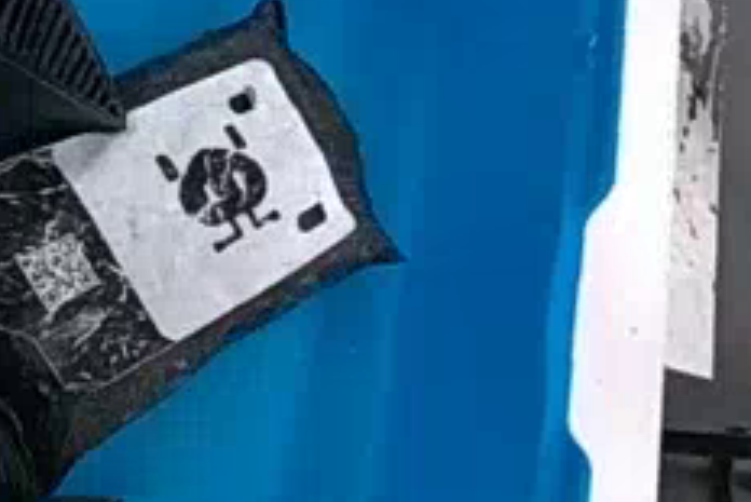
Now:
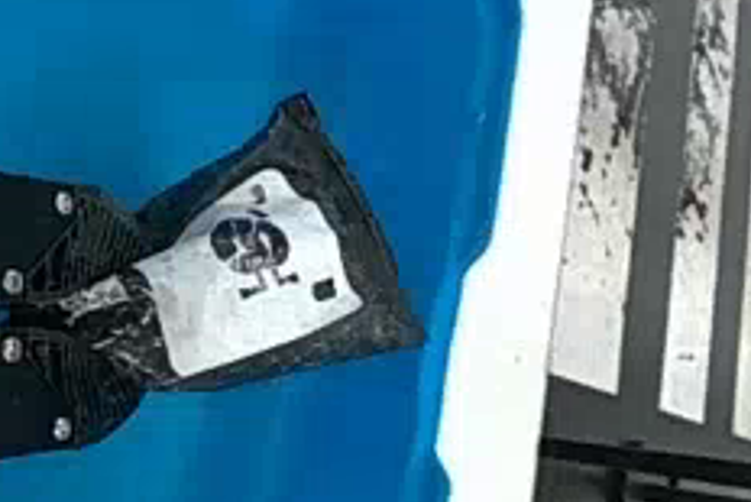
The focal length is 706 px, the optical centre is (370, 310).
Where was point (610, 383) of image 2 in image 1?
[705, 367]
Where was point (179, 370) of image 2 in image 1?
moved
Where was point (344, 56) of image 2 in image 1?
out of view
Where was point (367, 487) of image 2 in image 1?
[492, 469]
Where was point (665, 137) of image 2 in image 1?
[745, 105]
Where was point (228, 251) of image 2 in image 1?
moved
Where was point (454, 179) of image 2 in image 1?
[566, 114]
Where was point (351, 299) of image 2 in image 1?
moved
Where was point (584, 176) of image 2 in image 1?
hidden
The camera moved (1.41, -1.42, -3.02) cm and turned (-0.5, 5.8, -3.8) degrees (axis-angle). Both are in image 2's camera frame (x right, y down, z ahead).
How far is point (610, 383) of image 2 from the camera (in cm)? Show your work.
Match in image 1: (705, 367)
Lens distortion: small
With the camera's turn undone = (705, 367) rotated by (0.5, -5.8, 3.8) degrees = (617, 377)
Disparity in x = 617 − 610 = 7 px, too small to triangulate
Depth by eye ≈ 213.0 cm
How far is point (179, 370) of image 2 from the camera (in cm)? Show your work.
Match in image 1: it moved, so can't triangulate
Depth by eye ≈ 18.8 cm
